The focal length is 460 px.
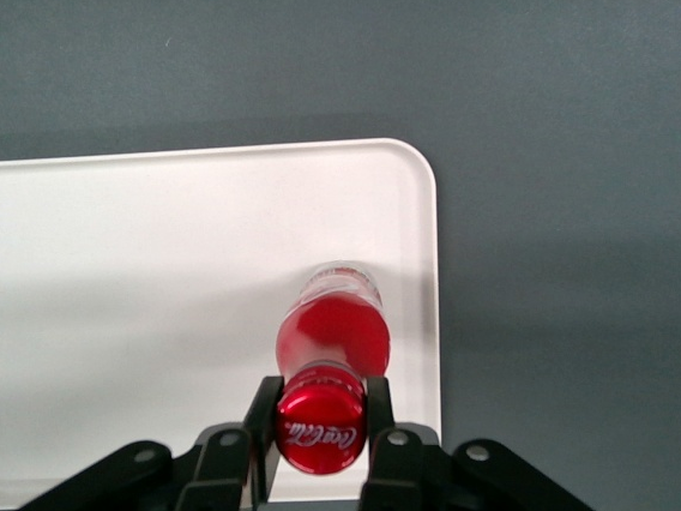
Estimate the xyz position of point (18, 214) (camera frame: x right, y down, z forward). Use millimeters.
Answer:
(-227, -29, 327)

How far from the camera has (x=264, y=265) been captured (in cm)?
32.9

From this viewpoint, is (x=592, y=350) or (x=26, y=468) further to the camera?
(x=26, y=468)

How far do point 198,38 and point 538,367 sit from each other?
1.093ft

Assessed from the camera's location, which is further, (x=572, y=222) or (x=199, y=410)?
(x=199, y=410)

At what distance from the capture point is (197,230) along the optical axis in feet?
1.068

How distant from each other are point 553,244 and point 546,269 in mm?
19

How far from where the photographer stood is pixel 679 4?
28.7 cm

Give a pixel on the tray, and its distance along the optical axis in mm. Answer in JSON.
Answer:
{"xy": [139, 304], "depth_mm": 338}

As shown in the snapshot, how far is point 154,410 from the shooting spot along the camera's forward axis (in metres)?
0.355

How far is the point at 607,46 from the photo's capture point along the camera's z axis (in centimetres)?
29.3

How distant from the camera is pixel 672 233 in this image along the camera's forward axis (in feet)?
1.042

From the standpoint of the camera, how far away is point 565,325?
334mm

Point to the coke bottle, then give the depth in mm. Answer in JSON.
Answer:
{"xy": [332, 365], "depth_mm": 145}

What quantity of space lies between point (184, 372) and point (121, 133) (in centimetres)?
17.7

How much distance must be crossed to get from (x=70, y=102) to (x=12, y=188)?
74 mm

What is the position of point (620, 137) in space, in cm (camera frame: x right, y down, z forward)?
(19.0, -8.0, 30.5)

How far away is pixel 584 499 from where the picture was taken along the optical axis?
363mm
